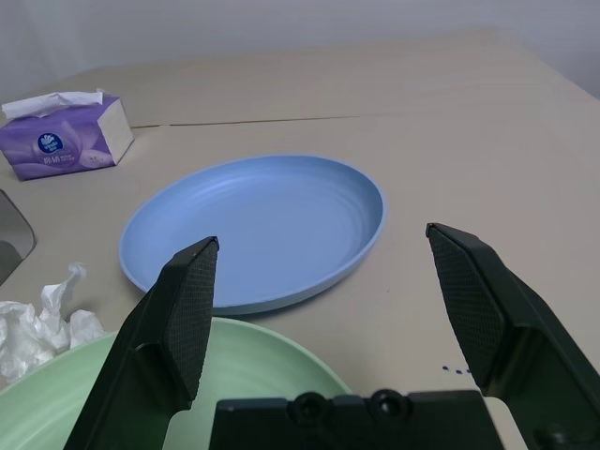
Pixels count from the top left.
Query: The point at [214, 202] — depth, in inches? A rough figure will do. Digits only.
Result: 13
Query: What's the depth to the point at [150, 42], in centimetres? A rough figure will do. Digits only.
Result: 96
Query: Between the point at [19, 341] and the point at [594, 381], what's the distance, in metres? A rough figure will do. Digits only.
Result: 0.27
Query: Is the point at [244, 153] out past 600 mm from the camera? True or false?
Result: false
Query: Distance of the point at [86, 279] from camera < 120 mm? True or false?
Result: false
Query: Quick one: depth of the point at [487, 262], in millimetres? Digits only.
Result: 93
